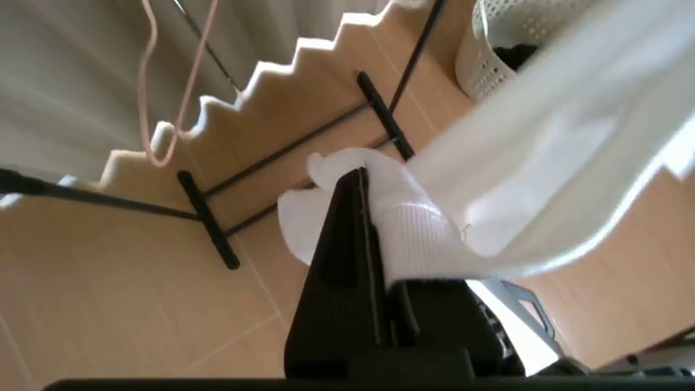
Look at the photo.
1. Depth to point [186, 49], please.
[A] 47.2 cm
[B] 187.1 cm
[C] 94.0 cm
[C]
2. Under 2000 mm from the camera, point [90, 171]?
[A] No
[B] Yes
[B]
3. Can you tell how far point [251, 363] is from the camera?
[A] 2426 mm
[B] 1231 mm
[B]
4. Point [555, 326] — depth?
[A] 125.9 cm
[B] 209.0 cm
[A]
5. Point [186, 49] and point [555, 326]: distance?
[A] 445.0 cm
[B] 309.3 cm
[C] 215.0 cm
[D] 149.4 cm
[D]
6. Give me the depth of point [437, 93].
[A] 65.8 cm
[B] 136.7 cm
[B]
